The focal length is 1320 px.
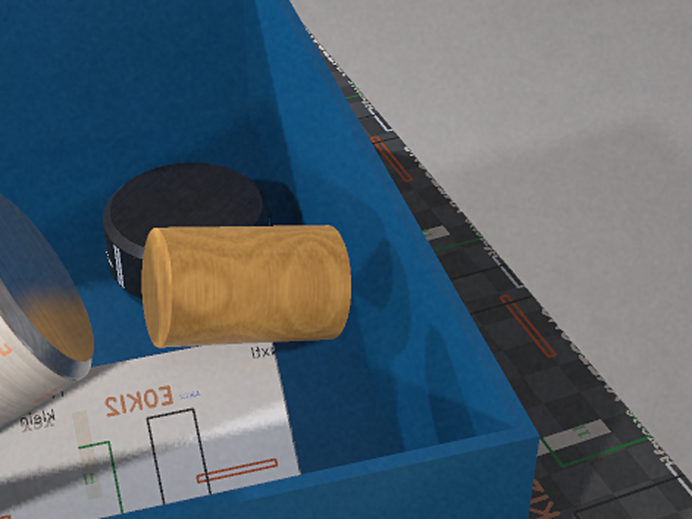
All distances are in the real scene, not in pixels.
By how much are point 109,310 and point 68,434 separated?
0.166m

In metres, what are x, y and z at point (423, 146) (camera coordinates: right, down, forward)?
(0.123, -0.179, 2.083)

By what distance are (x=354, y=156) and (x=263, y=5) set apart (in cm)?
16.2

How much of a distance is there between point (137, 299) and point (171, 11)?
6.97 inches

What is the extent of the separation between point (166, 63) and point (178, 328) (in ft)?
1.042

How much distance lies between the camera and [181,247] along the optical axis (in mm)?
472

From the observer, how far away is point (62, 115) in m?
0.755

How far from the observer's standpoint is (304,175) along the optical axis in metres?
0.672

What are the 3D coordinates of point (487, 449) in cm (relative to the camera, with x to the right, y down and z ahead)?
(4.5, 6.1, 42.3)

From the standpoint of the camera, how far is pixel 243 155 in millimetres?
760

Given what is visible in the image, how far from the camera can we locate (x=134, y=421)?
49.7cm

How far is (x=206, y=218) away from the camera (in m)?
0.654

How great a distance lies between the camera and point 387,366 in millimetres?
579

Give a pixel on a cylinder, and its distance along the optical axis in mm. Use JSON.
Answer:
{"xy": [244, 284], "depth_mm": 476}

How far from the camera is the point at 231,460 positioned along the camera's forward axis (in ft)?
1.643
